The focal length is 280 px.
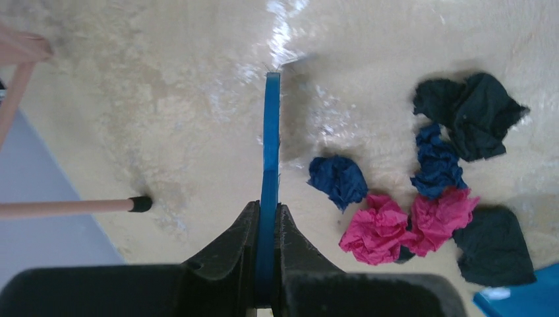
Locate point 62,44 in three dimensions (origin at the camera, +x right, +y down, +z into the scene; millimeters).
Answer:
(-218, -114, 276)

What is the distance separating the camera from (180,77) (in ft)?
0.831

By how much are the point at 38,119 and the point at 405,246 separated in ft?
1.428

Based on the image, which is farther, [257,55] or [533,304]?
[533,304]

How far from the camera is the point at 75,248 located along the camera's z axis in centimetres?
43.5

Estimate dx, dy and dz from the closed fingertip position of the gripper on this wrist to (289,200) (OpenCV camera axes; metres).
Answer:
(0.014, 0.015, 0.137)

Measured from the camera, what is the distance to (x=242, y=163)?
280mm

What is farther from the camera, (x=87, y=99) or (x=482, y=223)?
(x=87, y=99)

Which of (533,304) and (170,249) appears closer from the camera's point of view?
(533,304)

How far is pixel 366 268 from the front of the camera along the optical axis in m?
0.298

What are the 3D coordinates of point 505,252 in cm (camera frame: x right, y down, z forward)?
(18.4, 7.6, 23.2)

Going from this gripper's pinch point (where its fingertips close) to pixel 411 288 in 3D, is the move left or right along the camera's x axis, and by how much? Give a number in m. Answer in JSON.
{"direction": "right", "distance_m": 0.022}

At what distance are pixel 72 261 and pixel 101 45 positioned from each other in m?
0.347

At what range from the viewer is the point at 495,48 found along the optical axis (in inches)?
6.90

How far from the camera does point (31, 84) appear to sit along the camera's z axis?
0.316 metres

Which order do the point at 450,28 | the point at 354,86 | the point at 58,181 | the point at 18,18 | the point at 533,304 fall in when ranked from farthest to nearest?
the point at 58,181 > the point at 18,18 > the point at 533,304 > the point at 354,86 > the point at 450,28

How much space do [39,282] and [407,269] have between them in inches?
12.11

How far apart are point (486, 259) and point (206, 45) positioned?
29.7 centimetres

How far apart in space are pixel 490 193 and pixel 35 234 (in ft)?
1.773

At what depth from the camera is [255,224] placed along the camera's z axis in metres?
0.108

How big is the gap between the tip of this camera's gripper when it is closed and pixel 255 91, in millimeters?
124

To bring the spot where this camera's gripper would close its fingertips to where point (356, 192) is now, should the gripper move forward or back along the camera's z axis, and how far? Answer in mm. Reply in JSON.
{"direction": "forward", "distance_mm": 87}

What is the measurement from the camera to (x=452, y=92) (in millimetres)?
189

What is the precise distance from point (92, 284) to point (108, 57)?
0.977 feet

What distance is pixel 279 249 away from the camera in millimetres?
85

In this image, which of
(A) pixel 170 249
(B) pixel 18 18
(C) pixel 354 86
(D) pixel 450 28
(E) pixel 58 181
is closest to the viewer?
(D) pixel 450 28

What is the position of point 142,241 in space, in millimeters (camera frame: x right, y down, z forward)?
(-204, 115, 404)
